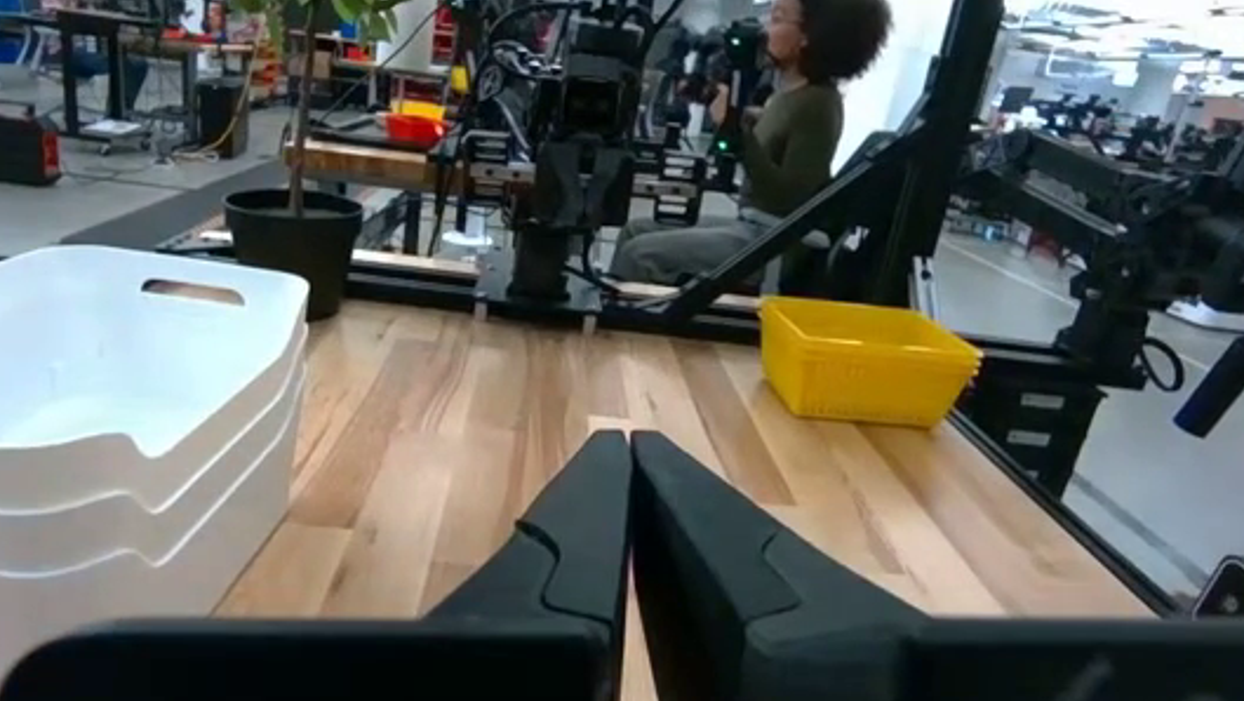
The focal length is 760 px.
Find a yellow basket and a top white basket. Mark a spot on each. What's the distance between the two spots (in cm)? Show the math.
Yellow basket: at (864, 363), depth ~ 61.9 cm
Top white basket: at (50, 375), depth ~ 45.3 cm
Offset across the image ~ 55.1 cm
Depth offset = 61.9 - 45.3 = 16.6 cm
Distance = sqrt(offset across the image**2 + depth offset**2) = sqrt(55.1**2 + 16.6**2) = 57.5 cm
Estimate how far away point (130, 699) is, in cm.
3.4
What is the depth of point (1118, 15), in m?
4.423
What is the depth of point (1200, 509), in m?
2.736
